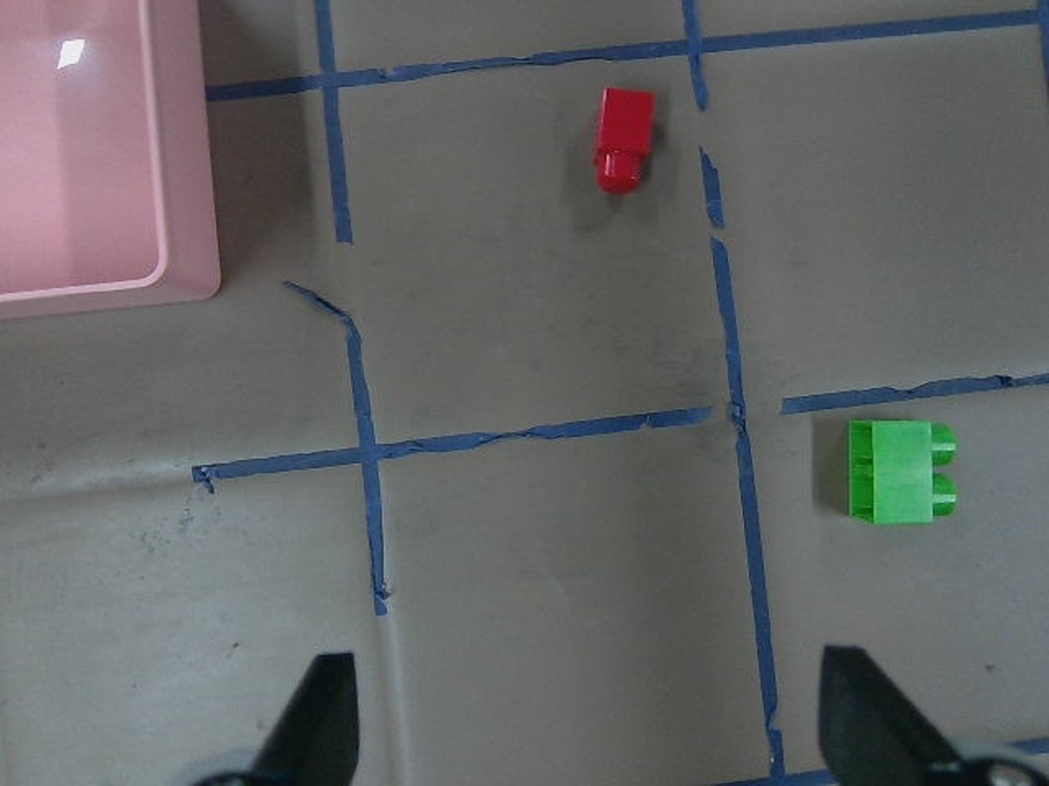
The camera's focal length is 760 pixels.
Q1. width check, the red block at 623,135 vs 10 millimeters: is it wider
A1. yes

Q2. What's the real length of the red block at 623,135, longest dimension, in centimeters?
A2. 6 centimeters

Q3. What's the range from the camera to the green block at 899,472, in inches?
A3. 18 inches

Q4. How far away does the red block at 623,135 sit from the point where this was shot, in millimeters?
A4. 457 millimeters

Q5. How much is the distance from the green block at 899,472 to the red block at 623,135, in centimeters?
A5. 26 centimeters

